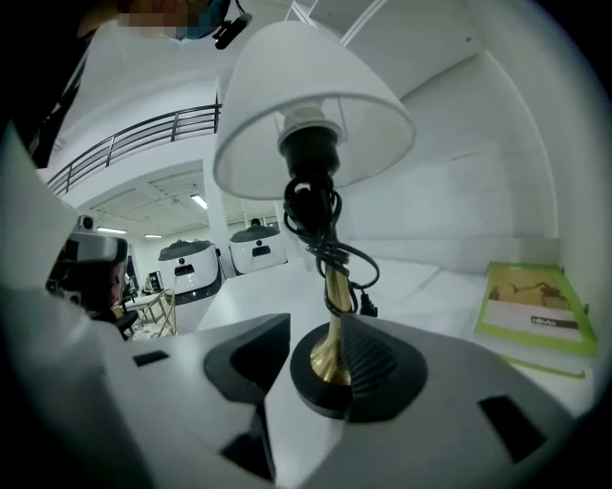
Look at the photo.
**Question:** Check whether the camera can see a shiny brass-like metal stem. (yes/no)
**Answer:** Yes.

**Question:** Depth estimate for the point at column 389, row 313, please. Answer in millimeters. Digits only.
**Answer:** 203

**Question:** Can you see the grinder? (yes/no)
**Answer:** No.

